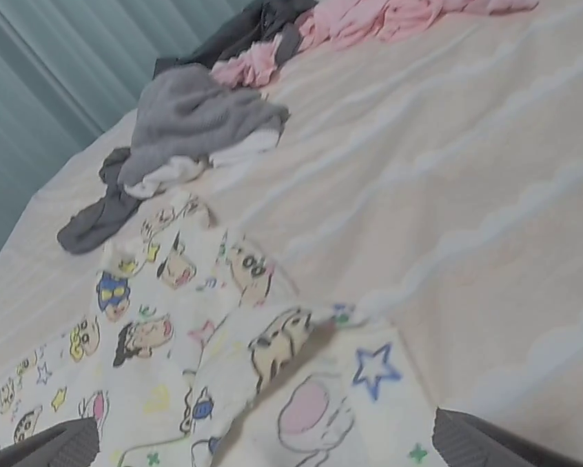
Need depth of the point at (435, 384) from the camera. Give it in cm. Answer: 14.3
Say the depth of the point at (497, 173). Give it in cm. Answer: 20.8
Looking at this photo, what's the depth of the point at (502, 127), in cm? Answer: 23.2
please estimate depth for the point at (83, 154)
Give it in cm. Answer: 111.1
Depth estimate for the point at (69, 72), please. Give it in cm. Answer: 124.8
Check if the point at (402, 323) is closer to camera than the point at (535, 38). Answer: yes
